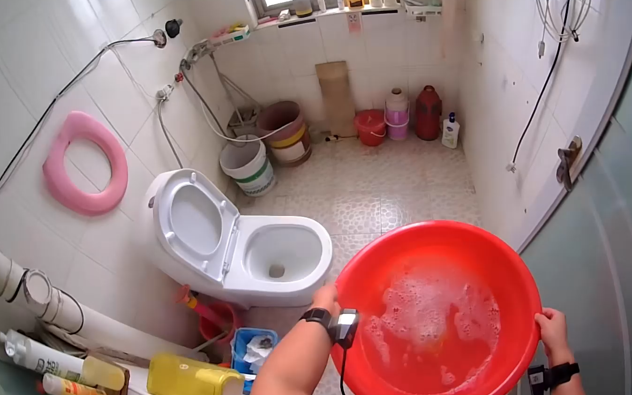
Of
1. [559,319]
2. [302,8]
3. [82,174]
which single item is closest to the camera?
[559,319]

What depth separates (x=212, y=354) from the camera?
54.89 inches

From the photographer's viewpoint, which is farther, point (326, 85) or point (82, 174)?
point (326, 85)

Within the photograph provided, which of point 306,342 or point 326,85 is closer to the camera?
point 306,342

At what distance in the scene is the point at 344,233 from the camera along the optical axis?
163.3cm

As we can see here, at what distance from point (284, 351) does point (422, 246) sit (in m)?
0.481

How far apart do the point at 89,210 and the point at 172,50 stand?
3.270 feet

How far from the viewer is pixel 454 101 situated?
5.453 feet

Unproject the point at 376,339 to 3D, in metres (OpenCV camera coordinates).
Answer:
(0.146, 0.343, 0.623)

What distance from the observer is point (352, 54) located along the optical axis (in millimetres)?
1647

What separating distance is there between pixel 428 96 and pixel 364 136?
0.526 metres

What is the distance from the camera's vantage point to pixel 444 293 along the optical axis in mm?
650

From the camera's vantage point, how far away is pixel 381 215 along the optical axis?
5.393ft

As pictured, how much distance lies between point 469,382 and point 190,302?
115.4 centimetres

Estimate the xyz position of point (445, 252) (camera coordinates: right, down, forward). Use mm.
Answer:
(338, 143, 689)

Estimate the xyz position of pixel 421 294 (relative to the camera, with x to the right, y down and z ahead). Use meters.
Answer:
(0.268, 0.244, 0.666)

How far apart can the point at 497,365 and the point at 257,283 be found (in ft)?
3.256

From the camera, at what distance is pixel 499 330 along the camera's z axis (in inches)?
21.88

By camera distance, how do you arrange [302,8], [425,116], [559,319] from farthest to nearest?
[425,116], [302,8], [559,319]

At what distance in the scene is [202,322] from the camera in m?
1.329

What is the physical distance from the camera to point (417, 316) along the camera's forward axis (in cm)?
63.3

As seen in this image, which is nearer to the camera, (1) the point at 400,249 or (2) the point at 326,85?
(1) the point at 400,249

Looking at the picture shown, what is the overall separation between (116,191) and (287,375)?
3.379ft
